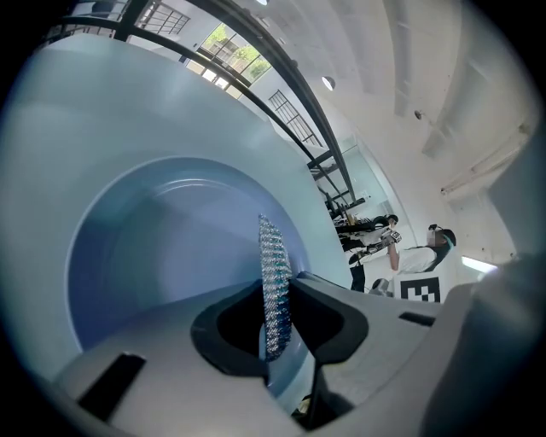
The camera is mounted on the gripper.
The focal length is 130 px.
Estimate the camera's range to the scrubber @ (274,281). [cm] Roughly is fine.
I'd estimate 9 cm.

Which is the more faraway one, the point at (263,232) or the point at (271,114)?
Probably the point at (271,114).

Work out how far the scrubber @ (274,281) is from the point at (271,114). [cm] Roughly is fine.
It's about 80 cm.

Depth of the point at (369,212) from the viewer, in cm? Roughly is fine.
416 cm from the camera.

